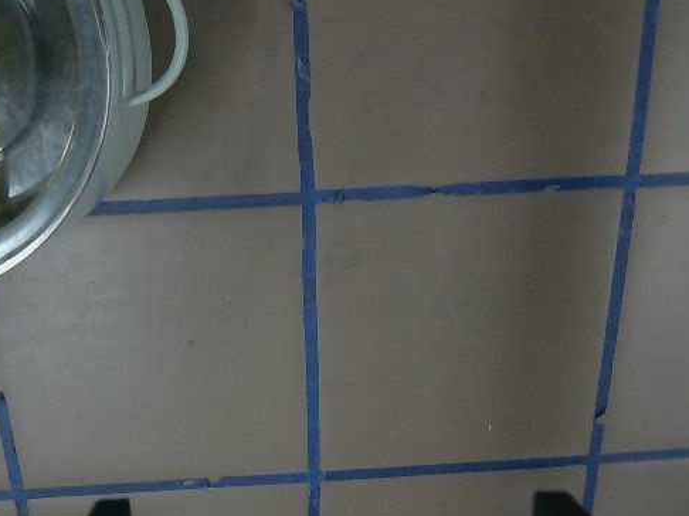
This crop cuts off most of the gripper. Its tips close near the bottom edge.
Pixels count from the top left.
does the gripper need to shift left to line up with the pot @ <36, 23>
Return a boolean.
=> true
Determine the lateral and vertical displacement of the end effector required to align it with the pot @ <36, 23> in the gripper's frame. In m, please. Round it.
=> 0.16 m to the left; 0.18 m up
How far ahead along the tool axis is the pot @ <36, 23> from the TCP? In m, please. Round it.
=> 0.25 m
